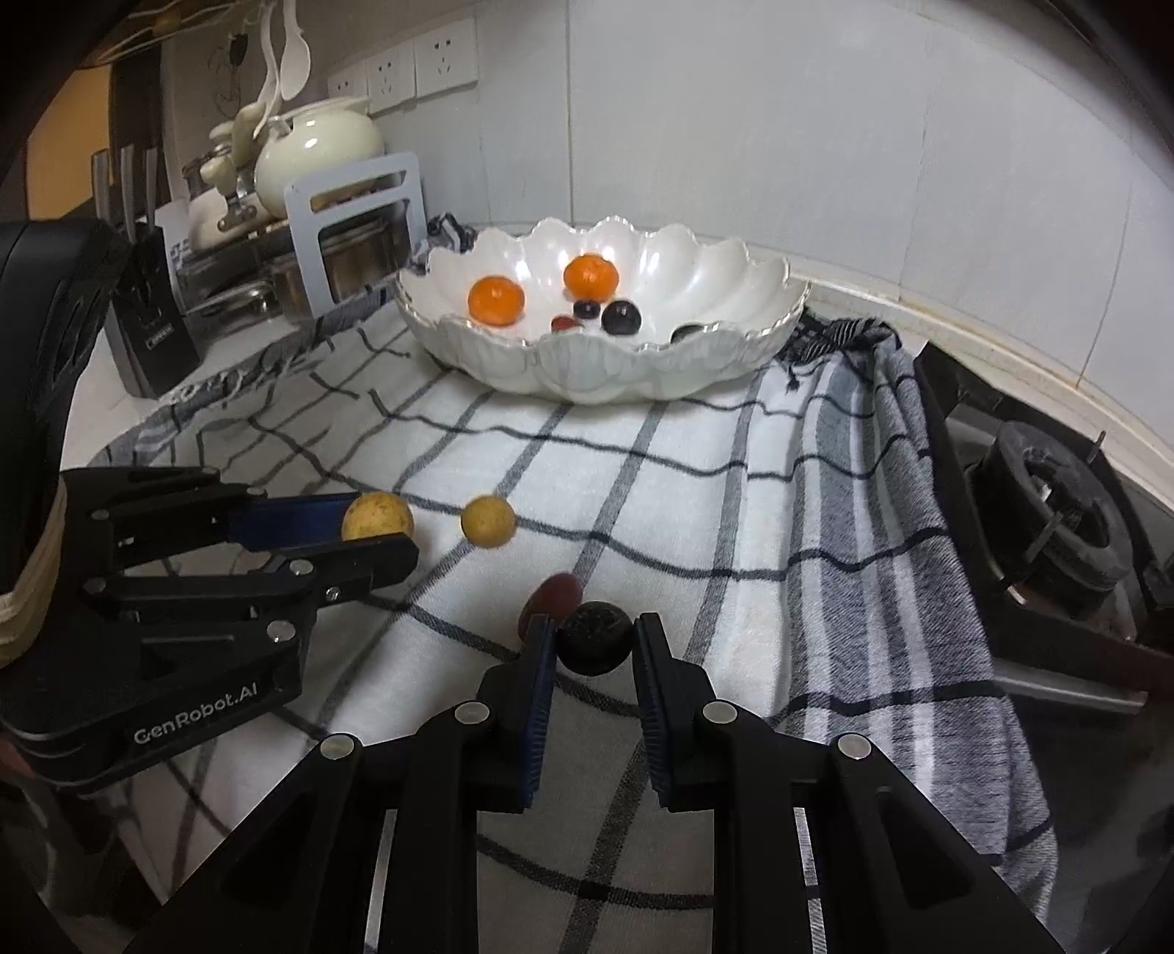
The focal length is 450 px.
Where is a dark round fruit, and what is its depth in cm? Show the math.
Location: (596, 637)
Endpoints: (567, 667), (623, 611)
Span in the image = √((623 - 567)² + (667 - 611)²) = 79 px
Physical span ≈ 2.2 cm
Distance = focal length × physical span / span in the image = 450 × 2.2 / 79 = 12.5 cm
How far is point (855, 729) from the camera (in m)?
0.119
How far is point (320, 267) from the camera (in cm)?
32.8
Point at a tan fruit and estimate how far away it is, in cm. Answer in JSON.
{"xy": [376, 516], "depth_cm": 14.2}
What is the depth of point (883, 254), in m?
0.305
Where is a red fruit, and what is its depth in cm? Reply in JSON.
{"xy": [555, 596], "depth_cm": 15.7}
